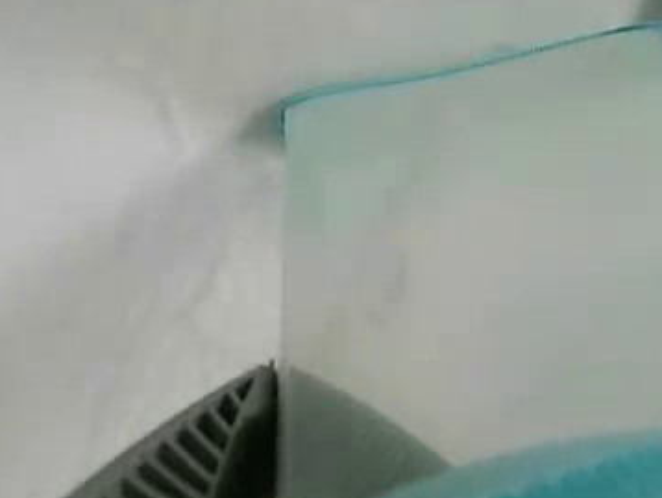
What's the camera's distance to the surface at (180,239)?

27.0 cm.

How far from the surface at (361,49) is the surface at (180,239)?

8.6 cm.

Estimate the camera's range to the surface at (43,489).

27.1 cm.

From where this photo was taken, how far away is the surface at (252,43)?

26.9 cm.

Less than 50 cm between the lens and the surface at (361,49)? Write 1 for yes and 0 for no.

1

Say how far the surface at (97,360) is from the surface at (43,489).

4.5 cm.

